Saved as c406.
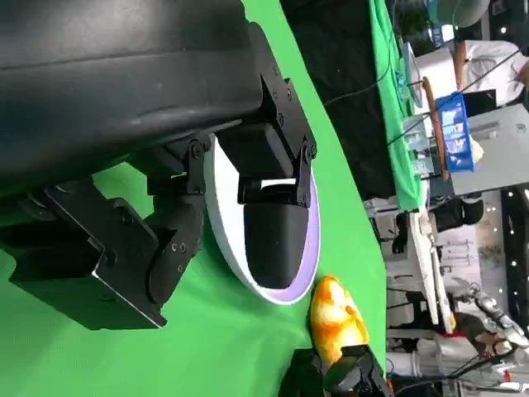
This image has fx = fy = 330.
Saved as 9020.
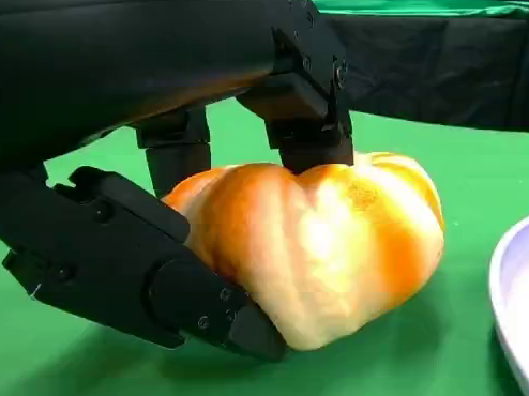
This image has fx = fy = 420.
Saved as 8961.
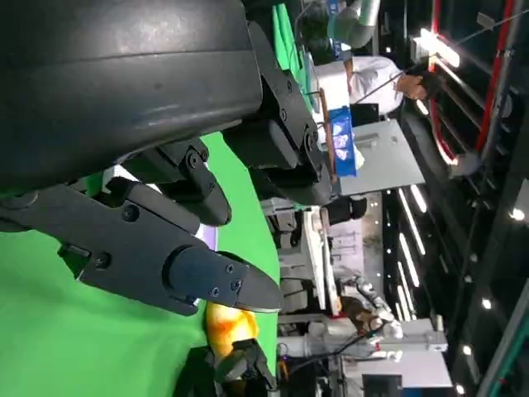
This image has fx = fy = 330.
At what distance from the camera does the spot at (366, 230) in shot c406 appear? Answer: 0.67 m
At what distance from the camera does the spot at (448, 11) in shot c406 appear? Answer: 1.34 m
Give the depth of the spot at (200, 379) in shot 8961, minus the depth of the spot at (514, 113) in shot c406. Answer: -1.14 m
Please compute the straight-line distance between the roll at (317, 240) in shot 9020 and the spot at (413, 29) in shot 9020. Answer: 0.69 m
